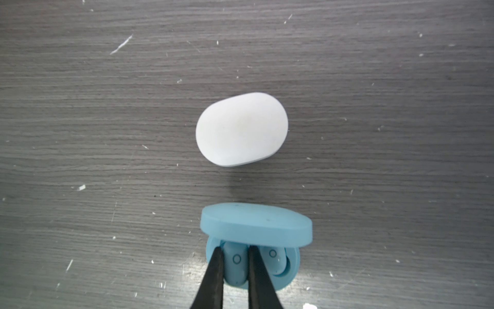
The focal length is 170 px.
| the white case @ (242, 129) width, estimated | 1.6 inches |
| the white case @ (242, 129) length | 2.3 inches |
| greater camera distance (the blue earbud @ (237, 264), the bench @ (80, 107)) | The bench |
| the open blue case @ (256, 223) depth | 3.0 inches |
